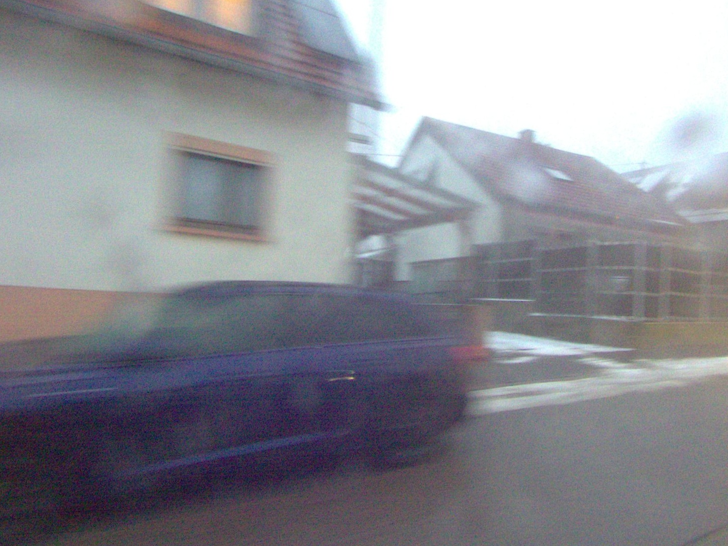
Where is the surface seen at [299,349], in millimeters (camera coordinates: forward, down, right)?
(3510, 533, -469)

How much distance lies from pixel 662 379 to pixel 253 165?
24.3 ft

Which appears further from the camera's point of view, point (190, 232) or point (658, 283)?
point (658, 283)

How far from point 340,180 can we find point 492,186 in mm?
9580

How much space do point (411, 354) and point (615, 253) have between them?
32.5ft

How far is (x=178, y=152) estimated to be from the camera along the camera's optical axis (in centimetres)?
746

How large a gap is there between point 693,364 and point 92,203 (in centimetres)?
1055

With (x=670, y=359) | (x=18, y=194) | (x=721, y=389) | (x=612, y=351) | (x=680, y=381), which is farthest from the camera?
(x=612, y=351)

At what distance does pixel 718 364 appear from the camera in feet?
30.0

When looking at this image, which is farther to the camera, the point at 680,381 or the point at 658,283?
the point at 658,283

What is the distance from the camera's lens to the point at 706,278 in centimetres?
1301

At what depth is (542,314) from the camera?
526 inches

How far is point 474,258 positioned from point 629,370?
331 inches

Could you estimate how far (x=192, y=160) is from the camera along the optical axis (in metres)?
7.62

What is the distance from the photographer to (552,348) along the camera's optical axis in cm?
1016

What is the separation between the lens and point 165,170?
7118mm

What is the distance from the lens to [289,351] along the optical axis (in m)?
3.46

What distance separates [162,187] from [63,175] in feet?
4.04

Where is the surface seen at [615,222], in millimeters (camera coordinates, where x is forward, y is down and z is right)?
(19347, -1911, 9842)

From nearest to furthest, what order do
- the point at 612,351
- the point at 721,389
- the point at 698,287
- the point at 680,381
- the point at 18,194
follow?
the point at 18,194
the point at 721,389
the point at 680,381
the point at 612,351
the point at 698,287

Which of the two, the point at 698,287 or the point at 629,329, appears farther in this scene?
the point at 698,287

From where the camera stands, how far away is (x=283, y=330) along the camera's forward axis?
3458 millimetres

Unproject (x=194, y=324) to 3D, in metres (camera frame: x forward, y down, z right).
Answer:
(3.03, 0.31, -1.06)
